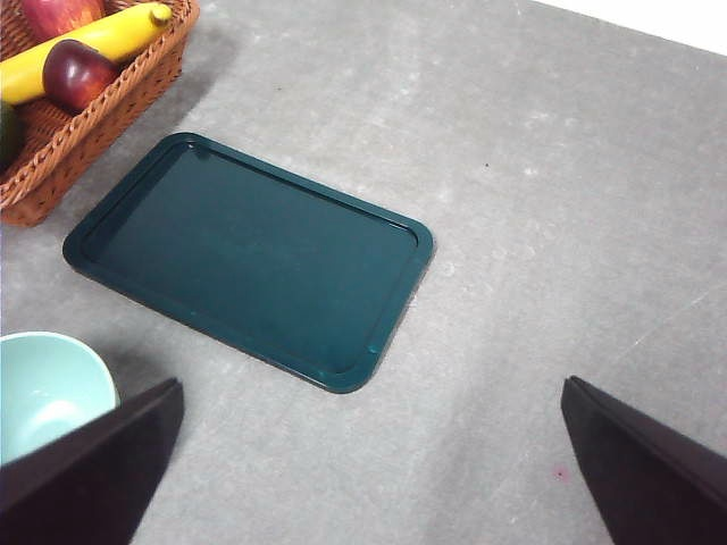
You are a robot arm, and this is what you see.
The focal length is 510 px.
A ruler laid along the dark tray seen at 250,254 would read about 0.273 m.
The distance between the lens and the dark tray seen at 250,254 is 0.417 m.
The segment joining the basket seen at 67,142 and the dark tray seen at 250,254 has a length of 0.162 m.
